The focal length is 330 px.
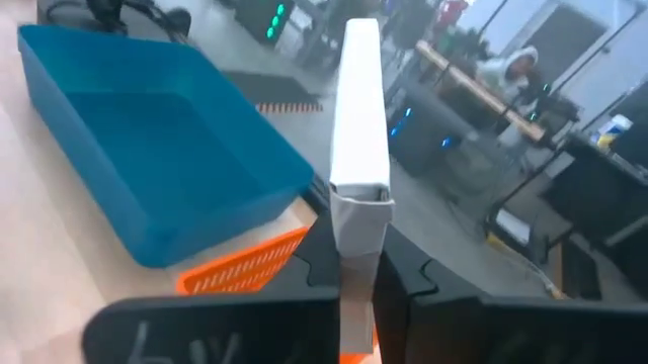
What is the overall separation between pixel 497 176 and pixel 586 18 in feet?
4.430

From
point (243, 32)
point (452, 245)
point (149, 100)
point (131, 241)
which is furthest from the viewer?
point (243, 32)

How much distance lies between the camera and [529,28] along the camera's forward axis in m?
2.628

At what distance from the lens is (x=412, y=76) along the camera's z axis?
3126 mm

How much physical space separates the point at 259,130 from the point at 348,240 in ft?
1.106

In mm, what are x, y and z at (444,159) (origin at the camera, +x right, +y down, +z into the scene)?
(1122, -187, 3052)

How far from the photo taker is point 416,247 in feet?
0.261

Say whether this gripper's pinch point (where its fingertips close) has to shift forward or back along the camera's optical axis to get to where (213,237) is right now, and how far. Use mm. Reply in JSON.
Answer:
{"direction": "forward", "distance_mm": 176}

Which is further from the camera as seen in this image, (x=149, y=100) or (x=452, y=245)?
(x=452, y=245)

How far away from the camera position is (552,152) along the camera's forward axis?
8.881 ft

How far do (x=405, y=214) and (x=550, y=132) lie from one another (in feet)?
4.617

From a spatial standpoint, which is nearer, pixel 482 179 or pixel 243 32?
pixel 482 179

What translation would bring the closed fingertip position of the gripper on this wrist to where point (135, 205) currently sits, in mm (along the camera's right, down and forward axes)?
(-140, 0, 114)

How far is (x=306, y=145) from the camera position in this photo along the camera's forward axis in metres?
2.343

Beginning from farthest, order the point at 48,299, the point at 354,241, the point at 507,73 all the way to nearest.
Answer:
1. the point at 507,73
2. the point at 48,299
3. the point at 354,241

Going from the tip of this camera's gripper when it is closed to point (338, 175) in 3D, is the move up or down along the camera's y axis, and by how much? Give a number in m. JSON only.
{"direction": "up", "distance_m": 0.019}

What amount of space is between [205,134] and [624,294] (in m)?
4.324

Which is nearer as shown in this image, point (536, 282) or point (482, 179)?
point (536, 282)

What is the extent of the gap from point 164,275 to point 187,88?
0.276m

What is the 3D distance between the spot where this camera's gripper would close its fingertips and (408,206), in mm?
2385

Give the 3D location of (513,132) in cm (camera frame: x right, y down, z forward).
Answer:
(160.1, -39.2, 276.1)

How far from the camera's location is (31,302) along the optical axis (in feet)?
0.687

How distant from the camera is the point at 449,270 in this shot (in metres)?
0.069

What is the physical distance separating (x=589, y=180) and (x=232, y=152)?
12.105ft

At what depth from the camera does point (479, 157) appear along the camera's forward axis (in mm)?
2942

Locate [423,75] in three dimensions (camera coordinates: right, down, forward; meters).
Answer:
(0.931, -0.974, 3.070)

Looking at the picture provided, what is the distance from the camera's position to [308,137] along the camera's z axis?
2.444 meters
